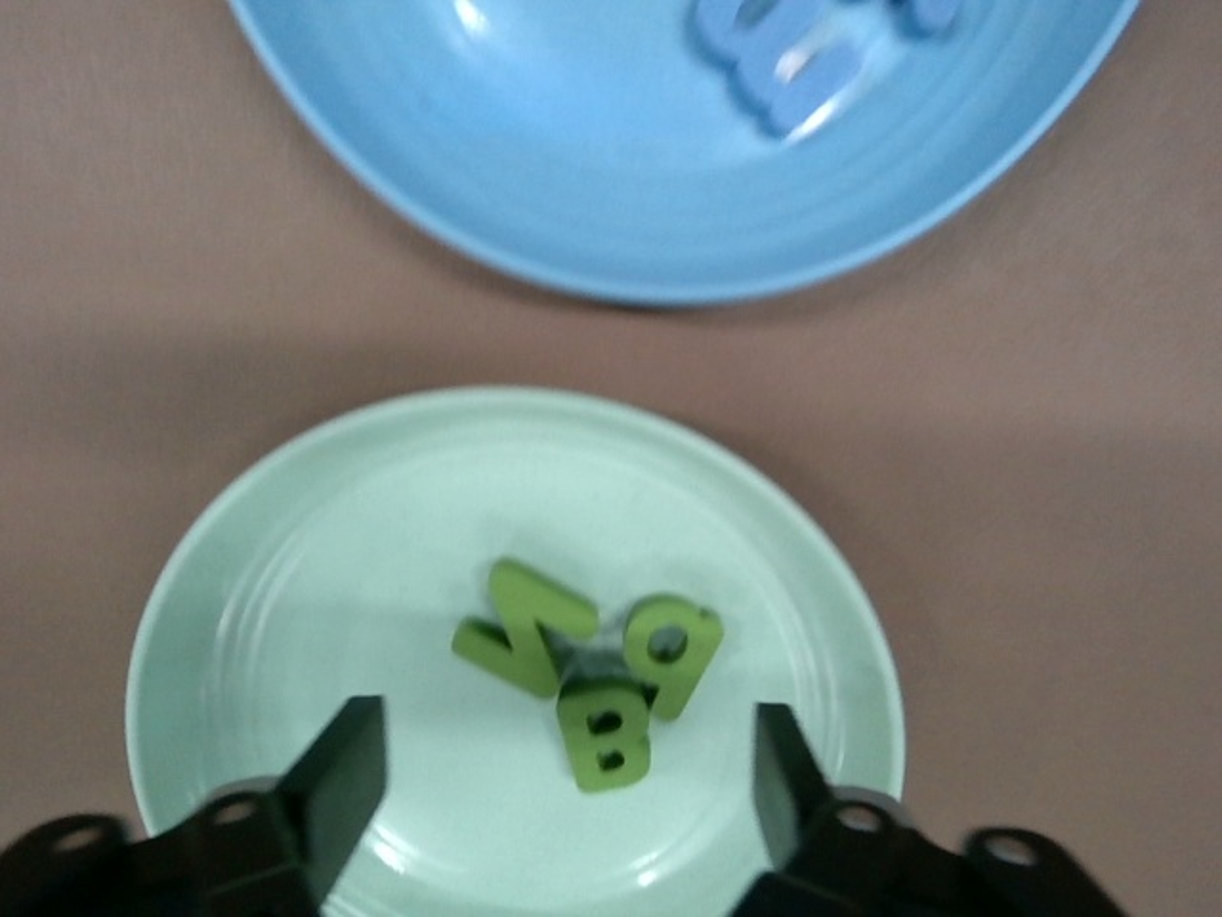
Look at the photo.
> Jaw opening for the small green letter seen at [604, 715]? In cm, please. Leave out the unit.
2.1
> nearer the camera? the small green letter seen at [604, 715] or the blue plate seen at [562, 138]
blue plate
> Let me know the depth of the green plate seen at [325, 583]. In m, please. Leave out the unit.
0.194
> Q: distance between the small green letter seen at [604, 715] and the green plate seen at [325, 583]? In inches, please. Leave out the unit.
3.2
